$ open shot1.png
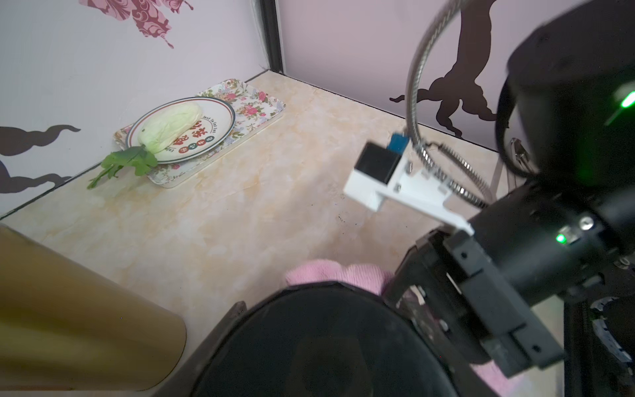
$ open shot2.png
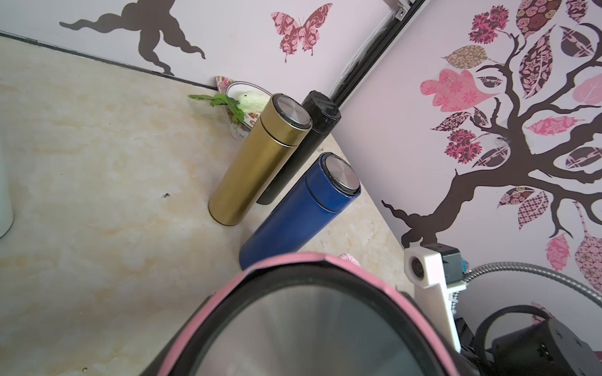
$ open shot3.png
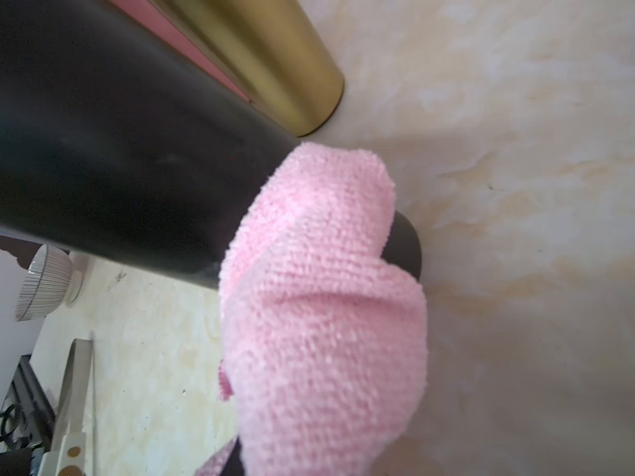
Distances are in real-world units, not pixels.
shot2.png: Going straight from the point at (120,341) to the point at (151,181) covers 20.3 centimeters.
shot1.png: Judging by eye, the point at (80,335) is 13.7 centimeters from the camera.
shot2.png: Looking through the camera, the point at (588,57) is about 49.0 centimeters away.
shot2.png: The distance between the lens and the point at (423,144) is 73.3 centimeters.
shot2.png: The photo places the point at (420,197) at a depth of 74.7 centimeters.
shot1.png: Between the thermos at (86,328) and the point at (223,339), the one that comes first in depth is the point at (223,339).
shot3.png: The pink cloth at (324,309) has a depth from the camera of 5.6 centimeters.
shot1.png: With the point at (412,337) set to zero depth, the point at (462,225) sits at 7.5 centimeters.
